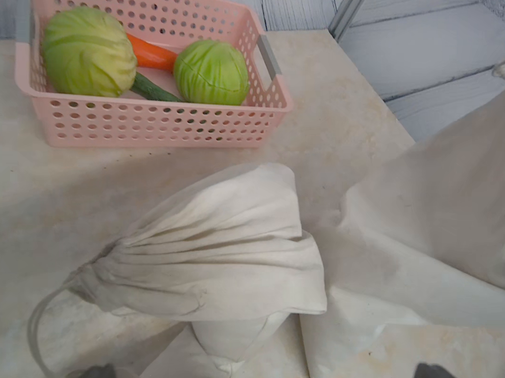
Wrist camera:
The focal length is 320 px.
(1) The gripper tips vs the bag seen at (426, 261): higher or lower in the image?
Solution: lower
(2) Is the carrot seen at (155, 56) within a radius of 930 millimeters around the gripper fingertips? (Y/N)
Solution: Y
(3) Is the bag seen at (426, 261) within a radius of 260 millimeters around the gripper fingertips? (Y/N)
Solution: Y
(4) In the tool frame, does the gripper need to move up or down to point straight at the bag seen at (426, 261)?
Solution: down
